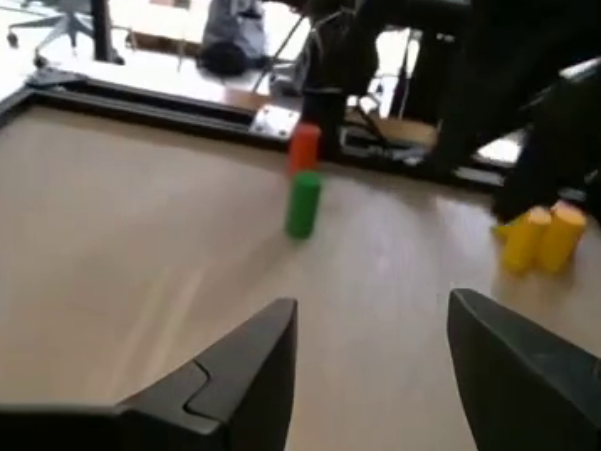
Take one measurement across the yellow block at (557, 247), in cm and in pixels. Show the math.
True span: about 7.0 cm
Edges: (549, 271), (573, 206)
Apparent span = sqrt((573 - 549)^2 + (271 - 206)^2) = 69 px
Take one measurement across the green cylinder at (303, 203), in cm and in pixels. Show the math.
True span: about 6.9 cm
Edges: (297, 239), (309, 171)
Apparent span = sqrt((309 - 297)^2 + (239 - 171)^2) = 69 px
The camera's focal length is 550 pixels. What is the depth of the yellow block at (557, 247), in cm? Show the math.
Depth = focal length * true span / apparent span = 550 * 7.0 / 69 = 55.8 cm
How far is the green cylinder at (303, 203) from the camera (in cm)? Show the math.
Depth = focal length * true span / apparent span = 550 * 6.9 / 69 = 55.0 cm
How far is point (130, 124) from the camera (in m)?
0.674
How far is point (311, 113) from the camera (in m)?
0.670
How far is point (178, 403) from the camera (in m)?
0.061
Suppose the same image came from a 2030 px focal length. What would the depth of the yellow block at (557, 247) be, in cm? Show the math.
Depth = focal length * true span / apparent span = 2030 * 7.0 / 69 = 205.9 cm
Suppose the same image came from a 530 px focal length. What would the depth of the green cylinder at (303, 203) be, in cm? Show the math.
Depth = focal length * true span / apparent span = 530 * 6.9 / 69 = 53.0 cm
